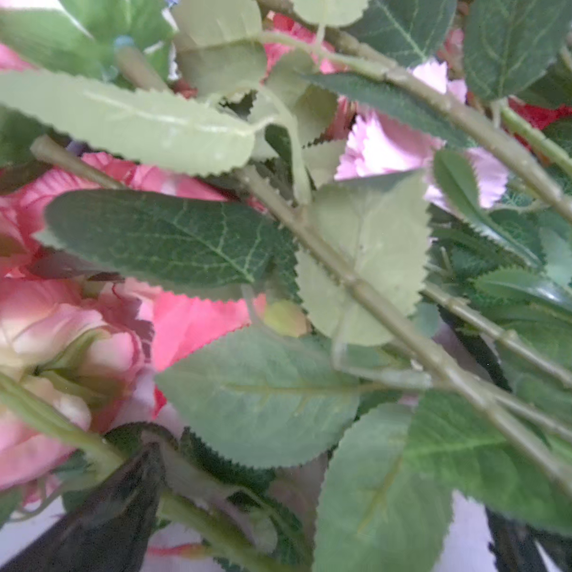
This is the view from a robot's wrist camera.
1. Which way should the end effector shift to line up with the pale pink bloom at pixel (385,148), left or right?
Right
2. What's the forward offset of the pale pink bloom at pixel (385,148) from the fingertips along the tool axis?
3.3 centimeters
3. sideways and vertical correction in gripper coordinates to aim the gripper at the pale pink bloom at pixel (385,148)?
1.8 centimeters right; 7.8 centimeters up
